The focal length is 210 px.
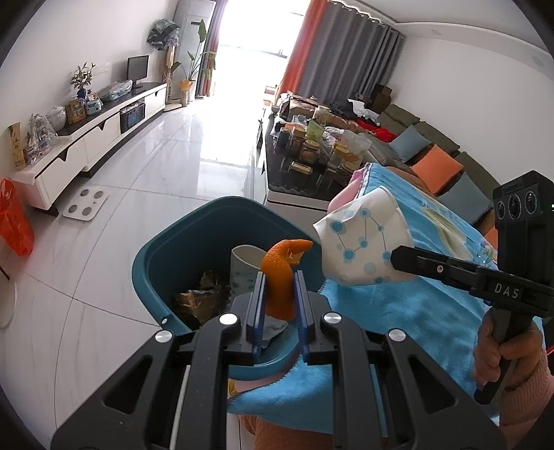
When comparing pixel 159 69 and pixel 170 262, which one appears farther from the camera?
pixel 159 69

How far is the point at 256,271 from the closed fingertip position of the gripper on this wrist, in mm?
160

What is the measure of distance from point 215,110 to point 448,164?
9.284 feet

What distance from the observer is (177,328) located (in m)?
0.153

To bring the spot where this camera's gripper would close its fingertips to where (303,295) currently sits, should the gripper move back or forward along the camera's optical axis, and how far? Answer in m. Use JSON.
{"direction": "back", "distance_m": 0.034}

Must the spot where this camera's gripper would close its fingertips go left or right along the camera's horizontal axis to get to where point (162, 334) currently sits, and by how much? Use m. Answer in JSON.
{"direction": "left", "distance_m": 0.043}

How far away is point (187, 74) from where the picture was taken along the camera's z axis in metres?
2.203

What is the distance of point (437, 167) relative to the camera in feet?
4.884

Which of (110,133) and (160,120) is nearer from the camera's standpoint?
(110,133)

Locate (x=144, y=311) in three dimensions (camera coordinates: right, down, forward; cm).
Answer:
(-53.4, 35.1, 67.5)

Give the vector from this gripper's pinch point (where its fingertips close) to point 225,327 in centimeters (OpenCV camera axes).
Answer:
(-2.0, 0.4, -5.9)

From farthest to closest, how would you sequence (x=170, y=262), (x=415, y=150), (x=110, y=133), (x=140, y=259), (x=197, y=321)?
(x=415, y=150) > (x=110, y=133) > (x=197, y=321) > (x=170, y=262) > (x=140, y=259)

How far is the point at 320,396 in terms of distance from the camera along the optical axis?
105 mm

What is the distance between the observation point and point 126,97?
49.98 inches

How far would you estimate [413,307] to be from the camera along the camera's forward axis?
168mm

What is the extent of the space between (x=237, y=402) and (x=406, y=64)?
13.275ft

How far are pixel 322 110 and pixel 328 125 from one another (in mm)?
581

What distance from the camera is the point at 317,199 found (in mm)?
862

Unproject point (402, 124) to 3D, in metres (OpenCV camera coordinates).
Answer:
(1.546, -1.241, 2.125)

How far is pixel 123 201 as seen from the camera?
1027 mm

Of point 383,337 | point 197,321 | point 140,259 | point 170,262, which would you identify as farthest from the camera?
point 197,321

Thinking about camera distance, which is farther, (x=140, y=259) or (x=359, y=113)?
(x=359, y=113)

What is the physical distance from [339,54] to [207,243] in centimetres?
365.2

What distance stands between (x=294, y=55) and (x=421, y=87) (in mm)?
1960

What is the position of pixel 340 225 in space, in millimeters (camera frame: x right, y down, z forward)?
(49, 1, 166)

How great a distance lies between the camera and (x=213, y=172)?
1496 millimetres

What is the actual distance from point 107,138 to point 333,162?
162.1 cm
